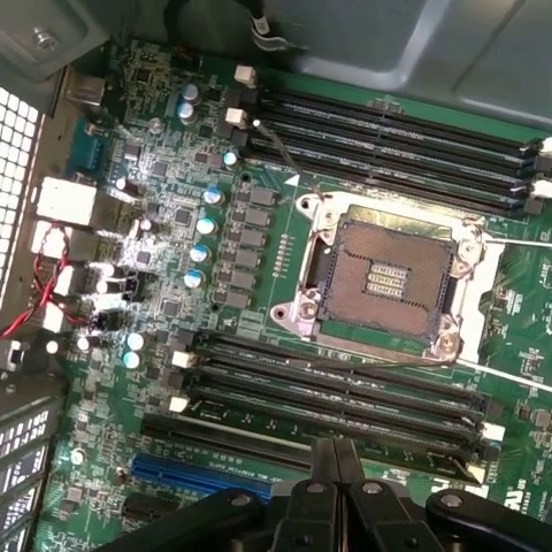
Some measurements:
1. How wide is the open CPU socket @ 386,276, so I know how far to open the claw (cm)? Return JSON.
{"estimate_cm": 8.6}
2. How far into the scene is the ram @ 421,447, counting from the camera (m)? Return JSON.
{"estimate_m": 0.222}
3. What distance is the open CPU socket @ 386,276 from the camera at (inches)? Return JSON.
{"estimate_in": 8.9}
